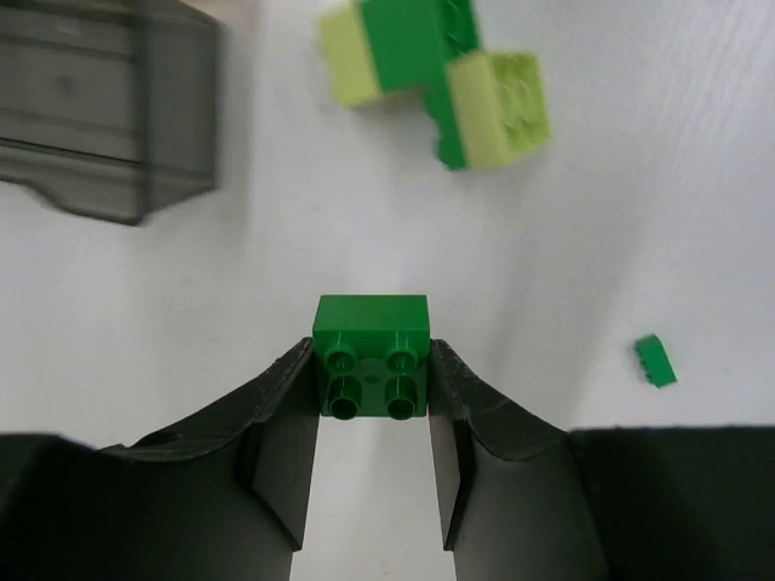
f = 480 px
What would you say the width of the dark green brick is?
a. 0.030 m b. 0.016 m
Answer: a. 0.030 m
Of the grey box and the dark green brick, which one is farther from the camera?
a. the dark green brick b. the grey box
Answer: b. the grey box
